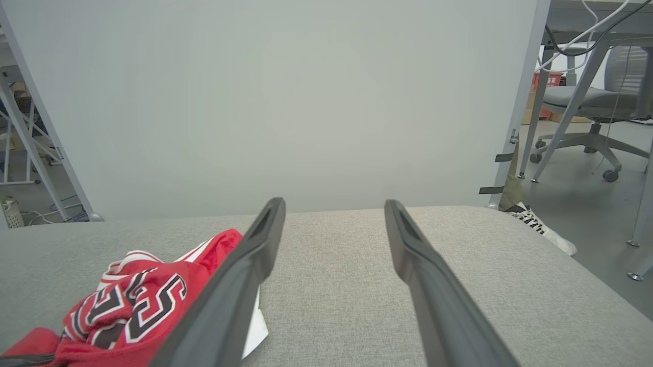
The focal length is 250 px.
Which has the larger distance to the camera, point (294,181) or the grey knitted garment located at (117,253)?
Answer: Not found
what depth is point (159,61) at
Give it in mm.
Answer: 557
Give the pixel coordinates of the garment.
Answer: (128,300)
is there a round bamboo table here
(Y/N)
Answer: N
